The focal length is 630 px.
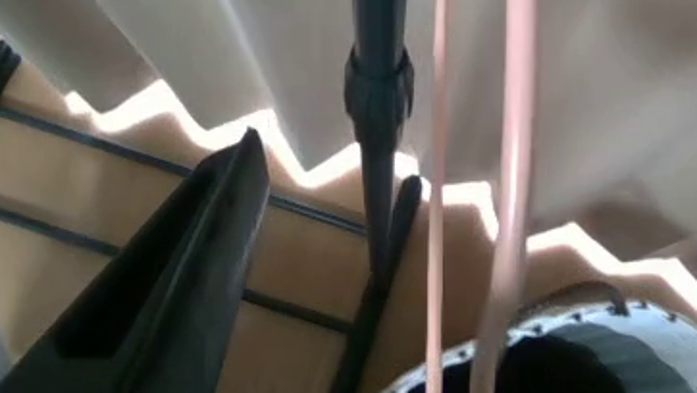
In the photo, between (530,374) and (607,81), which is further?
(530,374)

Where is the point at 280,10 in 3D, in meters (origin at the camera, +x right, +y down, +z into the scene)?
(-0.066, -0.187, 0.652)

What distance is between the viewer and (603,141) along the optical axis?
2.205ft

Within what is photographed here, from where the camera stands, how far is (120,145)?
1.09 metres

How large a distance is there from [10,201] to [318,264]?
0.49 meters

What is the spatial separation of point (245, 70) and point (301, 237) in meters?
0.31

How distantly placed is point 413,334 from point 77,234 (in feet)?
1.81

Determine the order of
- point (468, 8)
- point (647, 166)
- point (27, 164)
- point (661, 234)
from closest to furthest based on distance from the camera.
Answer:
point (468, 8) < point (647, 166) < point (661, 234) < point (27, 164)

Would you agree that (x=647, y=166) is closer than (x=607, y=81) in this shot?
No

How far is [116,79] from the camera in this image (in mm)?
974

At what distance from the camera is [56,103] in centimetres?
111.3

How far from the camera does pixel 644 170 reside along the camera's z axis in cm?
71.2

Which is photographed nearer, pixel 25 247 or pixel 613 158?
pixel 613 158

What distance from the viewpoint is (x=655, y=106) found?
572mm

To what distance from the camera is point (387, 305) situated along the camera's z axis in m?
1.03

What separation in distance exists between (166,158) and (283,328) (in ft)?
1.10

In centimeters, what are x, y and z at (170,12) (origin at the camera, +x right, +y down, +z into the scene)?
(-19.0, -20.0, 72.2)

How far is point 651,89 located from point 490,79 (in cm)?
18.0

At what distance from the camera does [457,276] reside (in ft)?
3.39

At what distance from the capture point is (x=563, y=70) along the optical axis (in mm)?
558

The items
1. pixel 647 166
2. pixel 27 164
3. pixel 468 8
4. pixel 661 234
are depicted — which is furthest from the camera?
pixel 27 164

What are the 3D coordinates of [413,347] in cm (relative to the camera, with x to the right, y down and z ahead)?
(10.5, 24.2, 100.5)

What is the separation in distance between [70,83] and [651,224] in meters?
0.88
